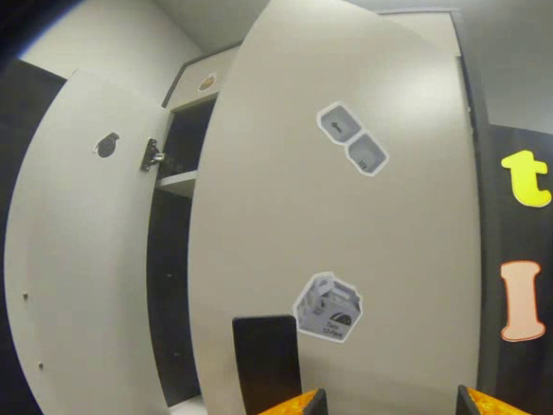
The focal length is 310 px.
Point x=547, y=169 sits 0.83 m from the camera.
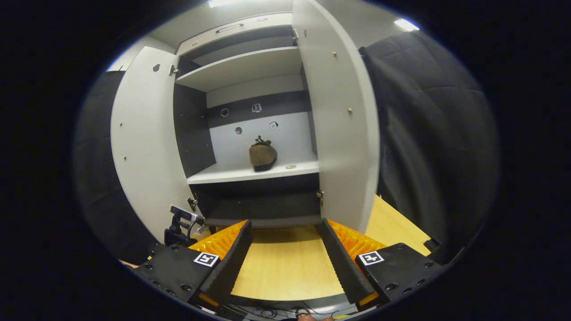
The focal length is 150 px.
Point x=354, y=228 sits 0.17 m from the camera.
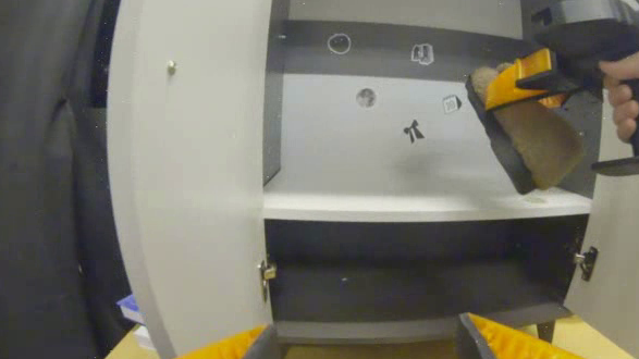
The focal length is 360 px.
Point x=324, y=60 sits 0.63 m from the camera.
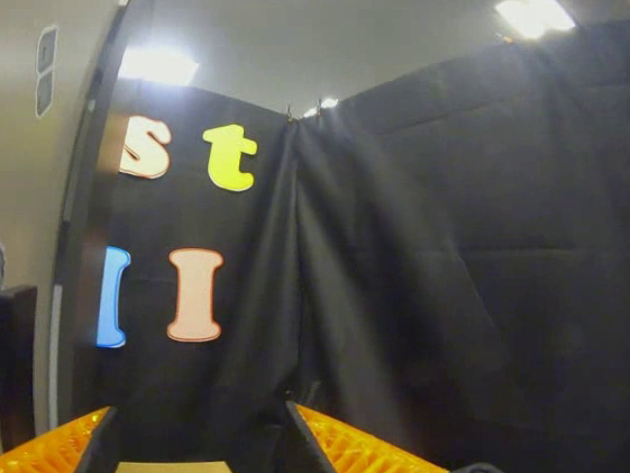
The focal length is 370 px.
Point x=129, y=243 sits 0.83 m from the camera.
